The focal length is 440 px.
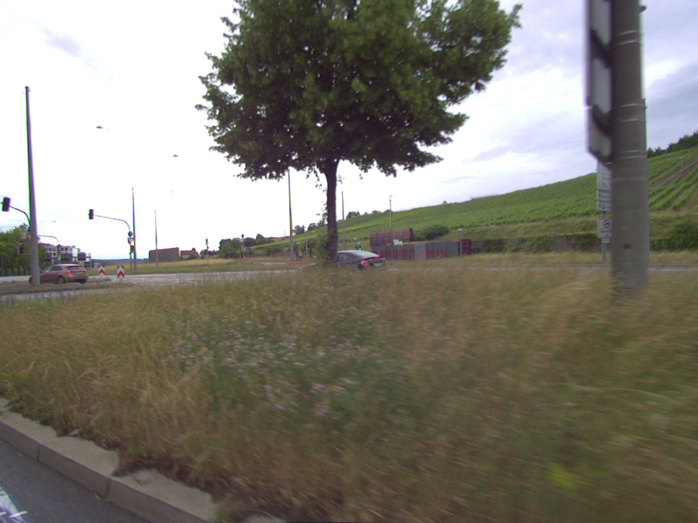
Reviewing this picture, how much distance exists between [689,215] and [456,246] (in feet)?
84.9

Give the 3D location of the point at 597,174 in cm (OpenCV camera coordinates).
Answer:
(1262, -427, 2275)

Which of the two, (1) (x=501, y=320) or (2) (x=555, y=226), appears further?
(2) (x=555, y=226)

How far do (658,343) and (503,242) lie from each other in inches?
2392

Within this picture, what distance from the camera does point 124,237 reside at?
1868 inches

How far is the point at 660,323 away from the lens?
3.57 metres

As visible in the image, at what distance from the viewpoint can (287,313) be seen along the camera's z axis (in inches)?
241

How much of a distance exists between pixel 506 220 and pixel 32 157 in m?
69.8

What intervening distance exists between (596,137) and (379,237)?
69.7 metres

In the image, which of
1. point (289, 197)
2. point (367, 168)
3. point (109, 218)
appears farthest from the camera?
point (289, 197)

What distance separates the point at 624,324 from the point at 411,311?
232 cm

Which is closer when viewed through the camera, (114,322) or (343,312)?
(343,312)

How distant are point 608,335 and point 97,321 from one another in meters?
7.28

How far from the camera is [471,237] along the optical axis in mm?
68119

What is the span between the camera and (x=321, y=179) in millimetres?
11967

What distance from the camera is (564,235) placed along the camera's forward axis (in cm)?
5513

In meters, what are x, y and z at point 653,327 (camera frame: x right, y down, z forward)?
(2.49, 0.52, 3.70)

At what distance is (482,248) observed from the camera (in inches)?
2533

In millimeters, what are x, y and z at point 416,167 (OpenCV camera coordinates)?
(1474, -2014, 9624)

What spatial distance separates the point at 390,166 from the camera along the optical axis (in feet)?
32.3

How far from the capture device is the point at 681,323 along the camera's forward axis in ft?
11.9

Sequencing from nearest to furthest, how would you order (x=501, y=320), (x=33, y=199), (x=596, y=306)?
(x=596, y=306)
(x=501, y=320)
(x=33, y=199)

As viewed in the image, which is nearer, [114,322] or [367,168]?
[114,322]
